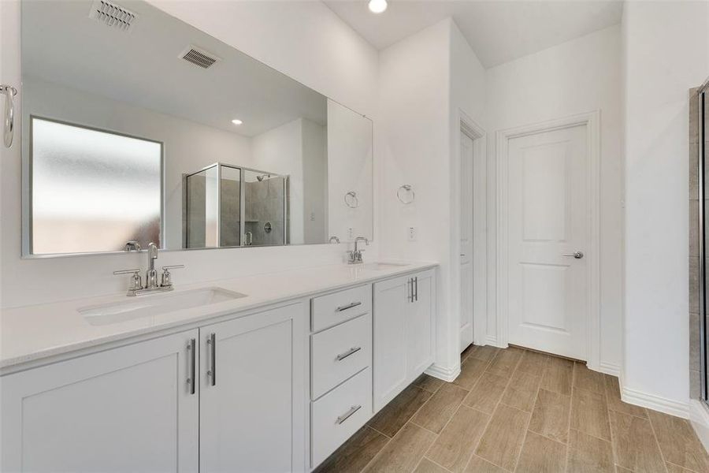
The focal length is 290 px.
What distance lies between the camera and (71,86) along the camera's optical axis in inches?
44.5

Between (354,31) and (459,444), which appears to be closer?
(459,444)

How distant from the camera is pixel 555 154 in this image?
260 cm

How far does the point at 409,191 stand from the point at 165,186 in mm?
1712

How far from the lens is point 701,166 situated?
167 centimetres

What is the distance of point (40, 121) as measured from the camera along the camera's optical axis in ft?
3.49

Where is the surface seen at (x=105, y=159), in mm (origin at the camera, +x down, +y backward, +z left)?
(-313, -1196, 1014)

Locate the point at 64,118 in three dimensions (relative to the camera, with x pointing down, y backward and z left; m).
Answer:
(-0.45, -1.11, 1.10)

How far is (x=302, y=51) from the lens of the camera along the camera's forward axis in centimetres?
200

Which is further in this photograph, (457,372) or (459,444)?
(457,372)

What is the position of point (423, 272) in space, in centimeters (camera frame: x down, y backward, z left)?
(25, -207, -49)

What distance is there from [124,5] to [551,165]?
3.08 metres

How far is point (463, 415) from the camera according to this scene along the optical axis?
70.4 inches

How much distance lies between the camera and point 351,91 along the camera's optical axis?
239 centimetres

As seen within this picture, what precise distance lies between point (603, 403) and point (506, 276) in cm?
116

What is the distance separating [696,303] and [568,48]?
2.16 metres

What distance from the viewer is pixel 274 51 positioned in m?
1.81

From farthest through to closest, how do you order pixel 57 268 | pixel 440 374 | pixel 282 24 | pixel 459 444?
pixel 440 374 > pixel 282 24 > pixel 459 444 > pixel 57 268

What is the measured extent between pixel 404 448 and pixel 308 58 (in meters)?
2.46

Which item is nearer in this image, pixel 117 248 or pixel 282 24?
pixel 117 248

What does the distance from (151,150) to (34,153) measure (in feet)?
1.21

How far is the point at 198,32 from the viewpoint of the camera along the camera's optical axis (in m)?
1.46

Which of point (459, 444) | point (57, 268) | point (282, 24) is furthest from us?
point (282, 24)
